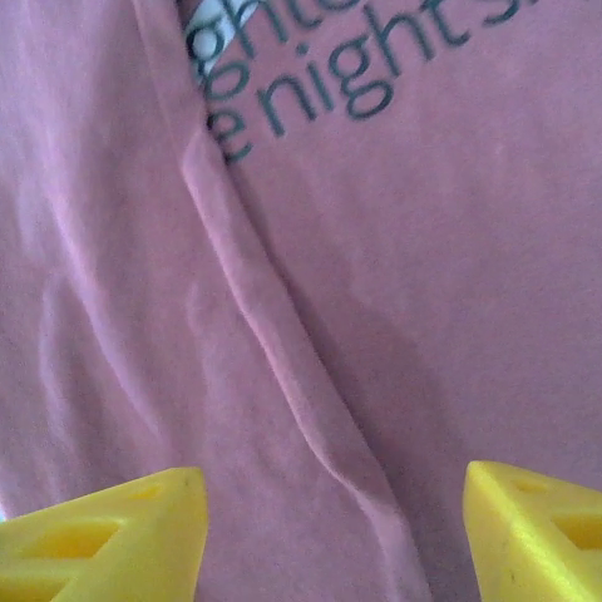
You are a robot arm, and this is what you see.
distance from fingertips to the maroon cloth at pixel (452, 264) in cm? Tell me briefly. -> Looks like 6.8cm.
